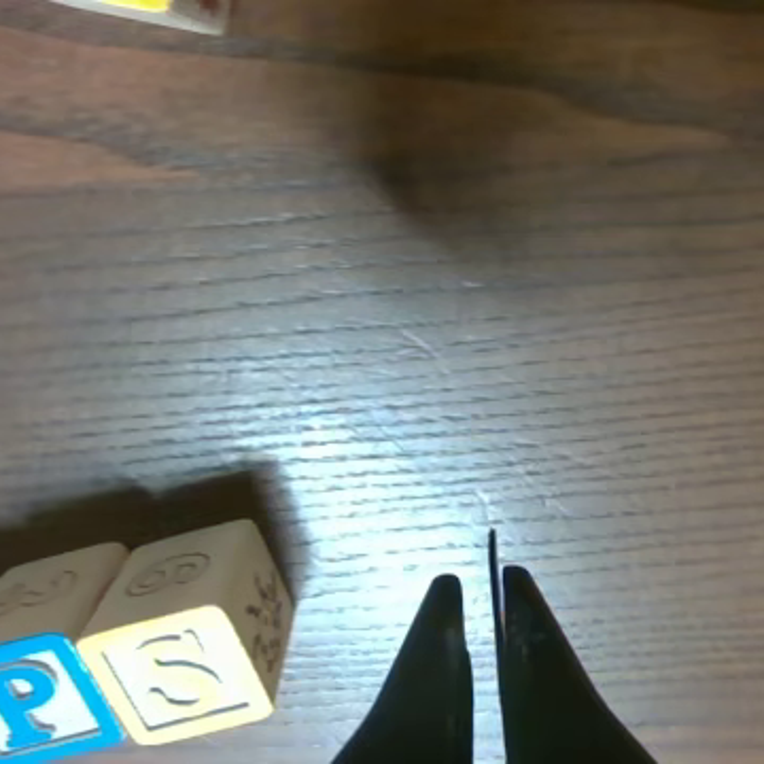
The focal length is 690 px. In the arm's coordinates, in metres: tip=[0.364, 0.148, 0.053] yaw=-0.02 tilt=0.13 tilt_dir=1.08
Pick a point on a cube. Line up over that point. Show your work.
Cube: pixel (185, 635)
Spot straight below the gripper: (448, 449)
Error right in the picture ≈ -0.053 m
Error up in the picture ≈ -0.025 m
Picture right, in the arm's axes = (cos(yaw), sin(yaw)) = (cos(-0.02), sin(-0.02)) = (1.000, -0.020)
Picture up, in the arm's axes = (-sin(yaw), cos(yaw)) = (0.020, 1.000)
Move = error right × picture right + error up × picture up = -0.053 × (1.000, -0.020) + (-0.025) × (0.020, 1.000) = (-0.053, -0.024) m
Goal = tip + move = (0.364, 0.148) + (-0.053, -0.024) = (0.311, 0.124) m
Length of the move = √((-0.053)² + (-0.024)²) = 0.058 m
Lined up before moving (within 0.02 m)? 0.058 ≥ 0.02, so no
